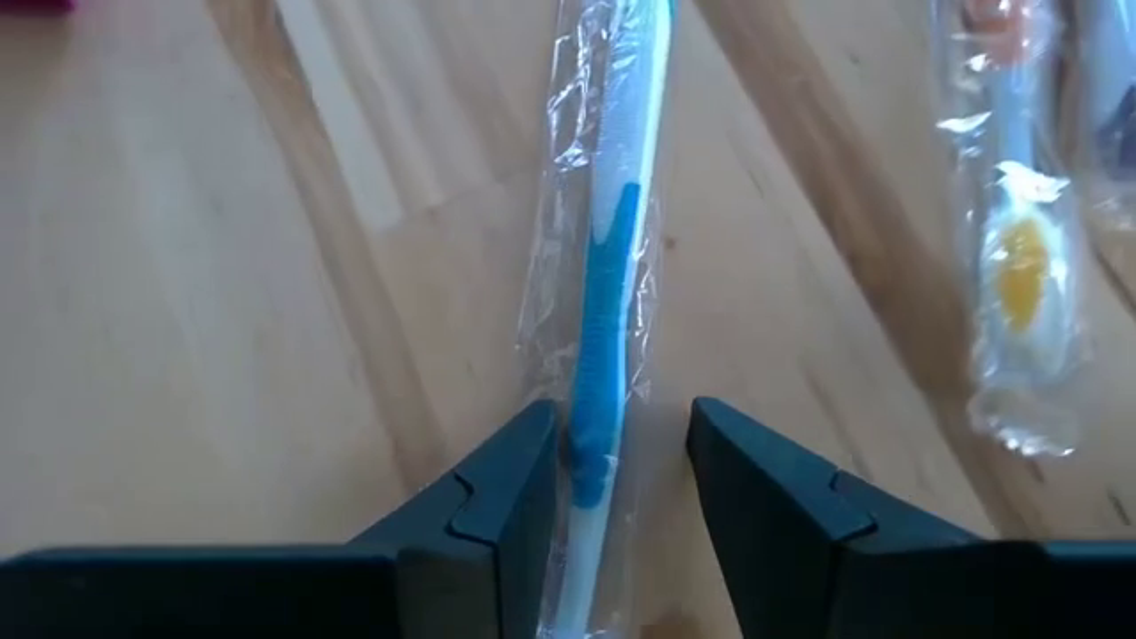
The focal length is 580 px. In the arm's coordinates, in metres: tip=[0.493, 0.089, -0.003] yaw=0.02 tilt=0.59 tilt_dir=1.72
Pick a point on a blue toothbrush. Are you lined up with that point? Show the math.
Blue toothbrush: at (604, 283)
Where the gripper would land: (635, 416)
Error right in the image ≈ -0.006 m
Error up in the image ≈ 0.024 m
Image right, in the arm's axes = (cos(yaw), sin(yaw)) = (cos(0.02), sin(0.02)) = (1.000, 0.020)
Image up, in the arm's axes = (-sin(yaw), cos(yaw)) = (-0.020, 1.000)
Move = error right * image right + error up * image up = -0.006 * (1.000, 0.020) + 0.024 * (-0.020, 1.000) = (-0.006, 0.024) m
New position = tip + move = (0.493, 0.089) + (-0.006, 0.024) = (0.487, 0.113) m
Length of the move = sqrt((-0.006)^2 + 0.024^2) = 0.025 m
Lined up (within 0.02 m)? 0.025 >= 0.02, so no
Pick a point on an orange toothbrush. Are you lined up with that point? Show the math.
Orange toothbrush: at (1019, 267)
Where the gripper would land: (635, 416)
Error right in the image ≈ 0.076 m
Error up in the image ≈ 0.028 m
Image right, in the arm's axes = (cos(yaw), sin(yaw)) = (cos(0.02), sin(0.02)) = (1.000, 0.020)
Image up, in the arm's axes = (-sin(yaw), cos(yaw)) = (-0.020, 1.000)
Move = error right * image right + error up * image up = 0.076 * (1.000, 0.020) + 0.028 * (-0.020, 1.000) = (0.075, 0.030) m
New position = tip + move = (0.493, 0.089) + (0.075, 0.030) = (0.568, 0.119) m
Length of the move = sqrt(0.075^2 + 0.030^2) = 0.081 m
Lined up (within 0.02 m)? 0.081 >= 0.02, so no
